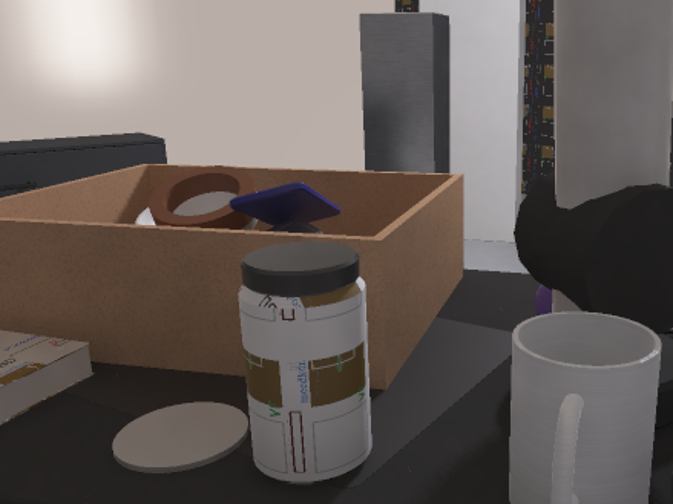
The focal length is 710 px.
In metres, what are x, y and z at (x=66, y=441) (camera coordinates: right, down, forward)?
(-0.178, 0.128, 0.517)

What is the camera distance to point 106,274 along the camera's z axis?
61.7 centimetres

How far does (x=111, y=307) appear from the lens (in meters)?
0.624

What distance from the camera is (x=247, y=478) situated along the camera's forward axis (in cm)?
45.2

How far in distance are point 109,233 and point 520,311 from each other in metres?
0.380

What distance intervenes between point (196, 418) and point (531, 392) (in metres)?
0.260

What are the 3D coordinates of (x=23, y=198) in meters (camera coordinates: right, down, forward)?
(-0.295, -0.051, 0.750)

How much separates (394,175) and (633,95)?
0.405 meters

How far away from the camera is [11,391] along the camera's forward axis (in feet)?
1.824

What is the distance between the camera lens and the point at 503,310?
0.704m

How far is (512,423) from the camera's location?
38.5 centimetres

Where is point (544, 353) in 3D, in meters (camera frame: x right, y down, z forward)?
(0.125, 0.061, 0.411)

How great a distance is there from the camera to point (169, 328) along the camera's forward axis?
609 millimetres

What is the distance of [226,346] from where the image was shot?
59.5 centimetres

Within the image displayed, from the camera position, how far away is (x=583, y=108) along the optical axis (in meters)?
0.438
